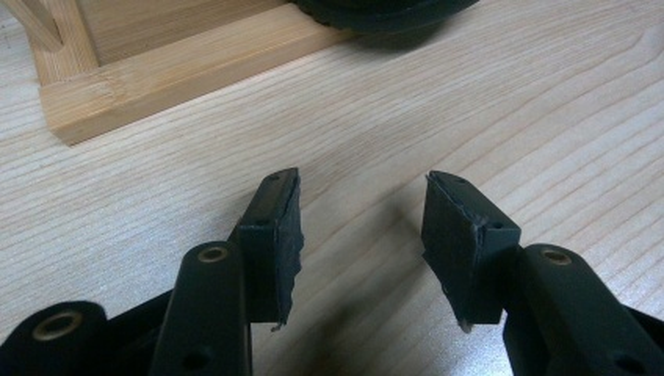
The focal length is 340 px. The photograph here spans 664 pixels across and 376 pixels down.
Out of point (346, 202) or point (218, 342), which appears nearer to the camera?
point (218, 342)

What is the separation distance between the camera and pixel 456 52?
145 millimetres

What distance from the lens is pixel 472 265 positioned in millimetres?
70

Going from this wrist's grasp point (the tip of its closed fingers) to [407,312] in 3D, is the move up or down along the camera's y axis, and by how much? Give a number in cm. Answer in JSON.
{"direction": "down", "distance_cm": 2.9}

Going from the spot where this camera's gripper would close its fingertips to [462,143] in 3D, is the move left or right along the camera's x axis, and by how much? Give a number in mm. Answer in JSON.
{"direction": "right", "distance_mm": 39}

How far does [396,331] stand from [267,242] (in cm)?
5.2

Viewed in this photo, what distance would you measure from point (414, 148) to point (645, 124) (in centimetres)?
9.4

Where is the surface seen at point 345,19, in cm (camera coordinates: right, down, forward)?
(0.5, -6.1, 12.3)

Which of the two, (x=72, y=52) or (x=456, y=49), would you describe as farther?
(x=456, y=49)

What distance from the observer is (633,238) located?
0.112 meters

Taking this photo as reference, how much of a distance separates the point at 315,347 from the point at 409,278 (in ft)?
0.113

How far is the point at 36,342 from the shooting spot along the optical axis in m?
0.051

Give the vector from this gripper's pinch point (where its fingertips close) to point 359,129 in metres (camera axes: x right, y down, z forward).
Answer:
(0.001, -0.029, 0.013)

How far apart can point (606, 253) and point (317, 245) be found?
94mm

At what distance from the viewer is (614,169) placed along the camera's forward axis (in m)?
0.123

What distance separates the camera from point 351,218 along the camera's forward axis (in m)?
0.112

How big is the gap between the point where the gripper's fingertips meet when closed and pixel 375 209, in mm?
5

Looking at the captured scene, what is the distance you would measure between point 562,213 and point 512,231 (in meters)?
0.065

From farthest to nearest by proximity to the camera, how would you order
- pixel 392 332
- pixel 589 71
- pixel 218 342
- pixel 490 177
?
pixel 589 71 > pixel 490 177 > pixel 392 332 > pixel 218 342

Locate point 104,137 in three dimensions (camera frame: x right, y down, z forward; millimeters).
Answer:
(-83, -19, 122)

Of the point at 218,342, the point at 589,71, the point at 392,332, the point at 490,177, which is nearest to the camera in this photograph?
the point at 218,342

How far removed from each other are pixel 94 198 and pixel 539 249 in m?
0.129

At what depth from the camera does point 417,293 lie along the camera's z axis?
0.336ft

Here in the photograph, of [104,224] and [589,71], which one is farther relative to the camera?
[589,71]

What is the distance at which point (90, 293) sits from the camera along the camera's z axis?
0.326 ft

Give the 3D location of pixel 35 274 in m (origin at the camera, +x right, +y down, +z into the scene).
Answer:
(-0.089, 0.026, 0.101)

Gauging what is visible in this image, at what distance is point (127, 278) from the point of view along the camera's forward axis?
4.00 inches
